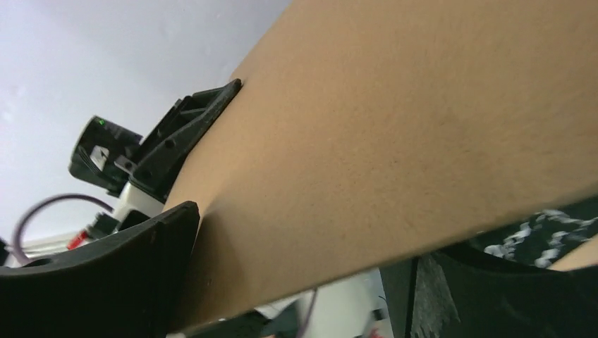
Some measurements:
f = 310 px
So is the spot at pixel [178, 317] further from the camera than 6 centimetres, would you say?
Yes
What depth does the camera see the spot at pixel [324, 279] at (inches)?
About 2.9 inches
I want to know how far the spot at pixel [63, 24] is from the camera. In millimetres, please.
About 467 millimetres
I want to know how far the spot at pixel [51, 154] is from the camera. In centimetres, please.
About 62.0 centimetres
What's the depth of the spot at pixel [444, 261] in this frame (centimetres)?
About 7.7 centimetres
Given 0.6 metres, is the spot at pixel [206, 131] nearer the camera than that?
Yes
